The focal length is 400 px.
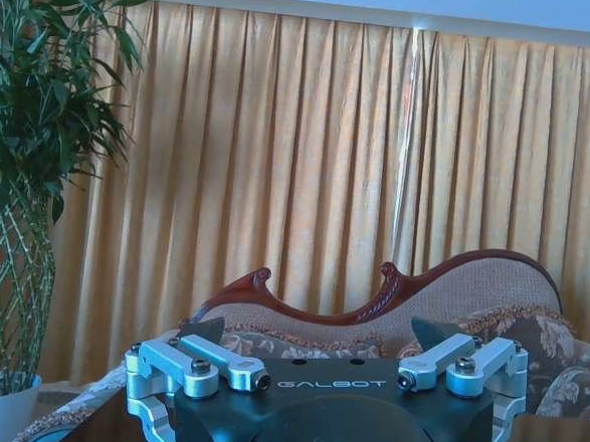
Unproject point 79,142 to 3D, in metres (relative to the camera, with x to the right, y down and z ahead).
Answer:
(-0.948, -0.347, 1.755)

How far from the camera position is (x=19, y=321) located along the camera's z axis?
1.602 metres

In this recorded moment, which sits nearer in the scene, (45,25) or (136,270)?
(45,25)

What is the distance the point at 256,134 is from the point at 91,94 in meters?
0.893

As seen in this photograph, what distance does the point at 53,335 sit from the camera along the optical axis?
7.292 feet

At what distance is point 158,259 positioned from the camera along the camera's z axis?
2.299 metres

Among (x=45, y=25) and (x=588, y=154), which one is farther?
(x=588, y=154)

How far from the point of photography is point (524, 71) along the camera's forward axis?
2.397 meters

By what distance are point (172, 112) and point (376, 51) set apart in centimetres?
124.8

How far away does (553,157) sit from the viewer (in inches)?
93.13

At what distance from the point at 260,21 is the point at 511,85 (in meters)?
1.552

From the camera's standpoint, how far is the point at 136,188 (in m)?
2.294

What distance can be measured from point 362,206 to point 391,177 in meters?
0.243

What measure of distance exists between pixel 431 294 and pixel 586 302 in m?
1.265

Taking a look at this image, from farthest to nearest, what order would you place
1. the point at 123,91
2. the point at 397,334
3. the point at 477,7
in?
the point at 123,91 > the point at 477,7 > the point at 397,334

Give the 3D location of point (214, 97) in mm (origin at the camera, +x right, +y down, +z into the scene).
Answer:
(-468, -716, 2330)

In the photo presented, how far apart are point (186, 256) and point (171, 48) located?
3.994 feet

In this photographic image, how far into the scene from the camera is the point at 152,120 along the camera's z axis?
231.3 cm

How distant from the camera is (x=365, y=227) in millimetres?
2279

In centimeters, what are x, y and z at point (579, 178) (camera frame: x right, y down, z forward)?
(172.8, -25.9, 237.7)

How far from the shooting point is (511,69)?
2.399m

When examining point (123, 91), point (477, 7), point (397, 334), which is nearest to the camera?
point (397, 334)
